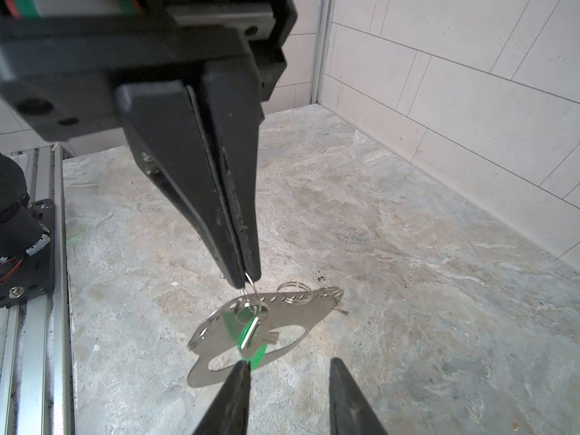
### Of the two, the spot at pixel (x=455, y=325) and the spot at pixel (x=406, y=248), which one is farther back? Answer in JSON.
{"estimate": "spot at pixel (x=406, y=248)"}

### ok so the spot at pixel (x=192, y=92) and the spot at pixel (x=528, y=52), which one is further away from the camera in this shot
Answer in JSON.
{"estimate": "spot at pixel (x=528, y=52)"}

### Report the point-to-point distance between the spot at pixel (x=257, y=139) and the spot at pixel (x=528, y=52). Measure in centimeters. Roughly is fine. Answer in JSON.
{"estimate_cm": 57}

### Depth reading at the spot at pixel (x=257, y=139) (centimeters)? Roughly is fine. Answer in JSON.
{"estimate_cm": 9}

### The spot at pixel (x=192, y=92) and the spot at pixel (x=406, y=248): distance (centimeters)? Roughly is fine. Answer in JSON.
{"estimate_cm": 43}

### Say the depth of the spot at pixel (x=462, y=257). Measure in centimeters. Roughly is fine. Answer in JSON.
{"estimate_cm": 42}

